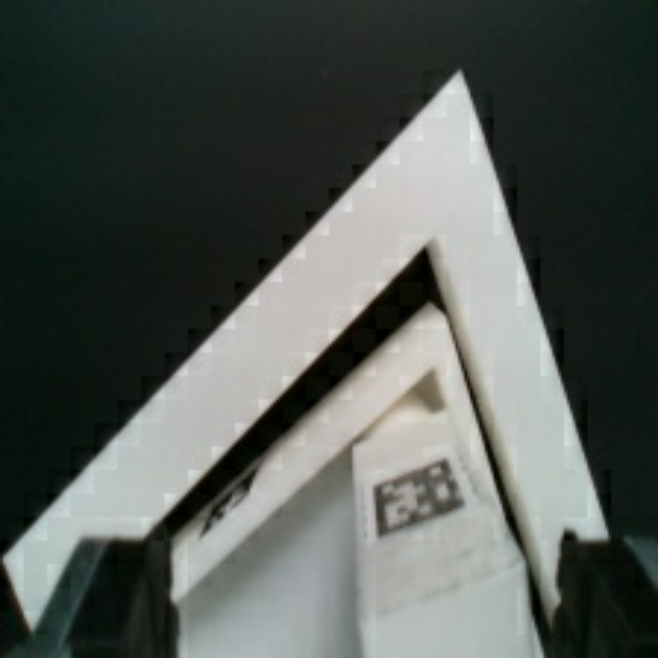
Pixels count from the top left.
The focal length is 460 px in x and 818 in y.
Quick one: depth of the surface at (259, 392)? 0.140 m
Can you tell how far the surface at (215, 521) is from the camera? 0.147 m
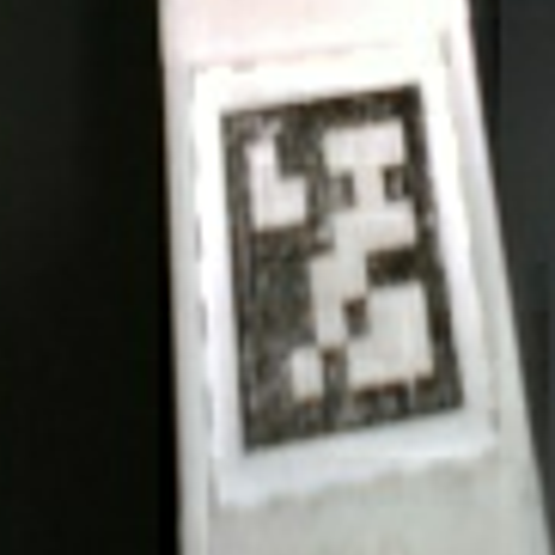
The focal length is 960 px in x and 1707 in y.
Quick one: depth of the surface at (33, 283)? 0.132 m
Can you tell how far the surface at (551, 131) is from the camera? 0.143 m
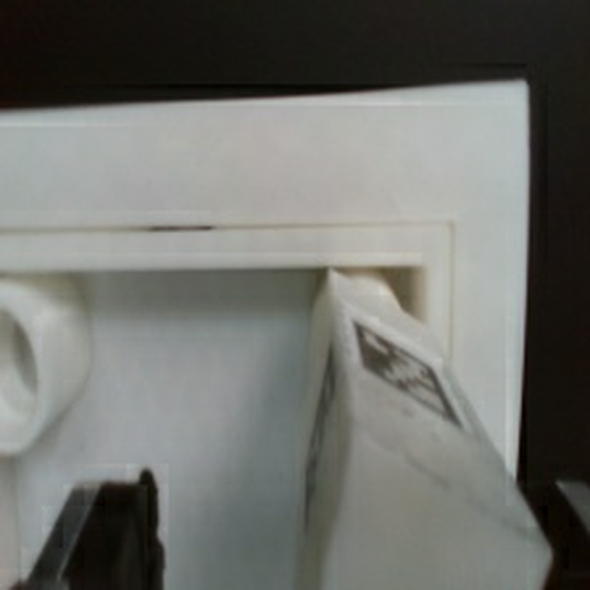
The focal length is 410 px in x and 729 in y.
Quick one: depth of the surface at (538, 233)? 0.141 m
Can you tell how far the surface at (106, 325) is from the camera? 0.152 m
